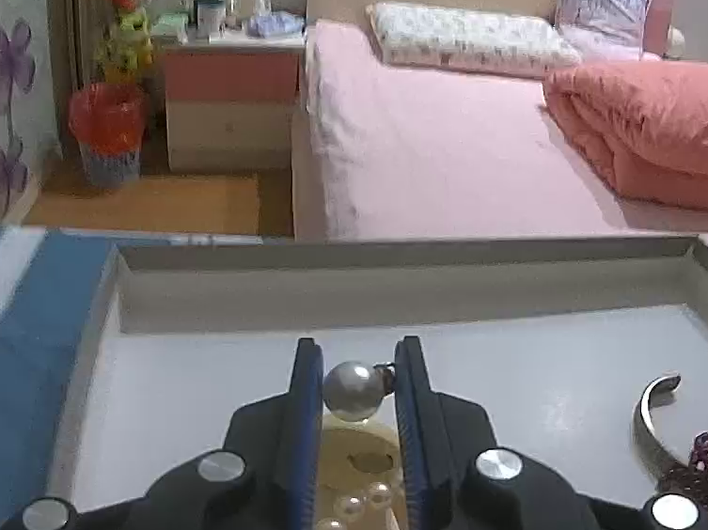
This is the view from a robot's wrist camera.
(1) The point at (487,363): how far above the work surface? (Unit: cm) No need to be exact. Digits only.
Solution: 0
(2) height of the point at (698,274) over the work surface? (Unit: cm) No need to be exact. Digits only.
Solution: 2
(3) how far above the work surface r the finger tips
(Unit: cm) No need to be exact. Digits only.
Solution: 8
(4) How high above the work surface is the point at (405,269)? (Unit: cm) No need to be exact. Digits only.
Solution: 2
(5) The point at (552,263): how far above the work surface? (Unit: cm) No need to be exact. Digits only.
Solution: 2
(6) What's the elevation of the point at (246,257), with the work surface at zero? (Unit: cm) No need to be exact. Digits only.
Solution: 3
